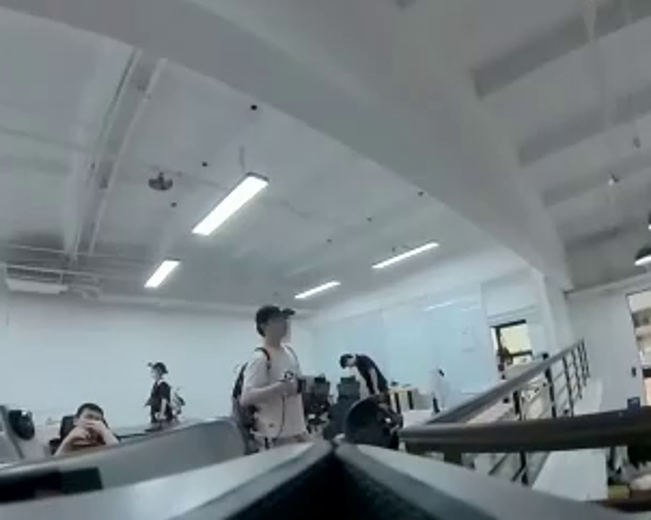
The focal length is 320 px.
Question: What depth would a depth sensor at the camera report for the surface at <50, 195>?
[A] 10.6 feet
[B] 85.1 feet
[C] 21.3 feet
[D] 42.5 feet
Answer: [A] 10.6 feet

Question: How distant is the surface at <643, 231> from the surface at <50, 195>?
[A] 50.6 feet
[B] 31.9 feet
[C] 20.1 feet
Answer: [B] 31.9 feet

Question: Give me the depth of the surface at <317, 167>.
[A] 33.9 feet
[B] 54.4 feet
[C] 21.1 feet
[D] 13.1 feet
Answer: [D] 13.1 feet

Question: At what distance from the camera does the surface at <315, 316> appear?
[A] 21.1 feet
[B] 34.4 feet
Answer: [A] 21.1 feet

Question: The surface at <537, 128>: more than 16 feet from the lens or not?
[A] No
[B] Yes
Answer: [A] No

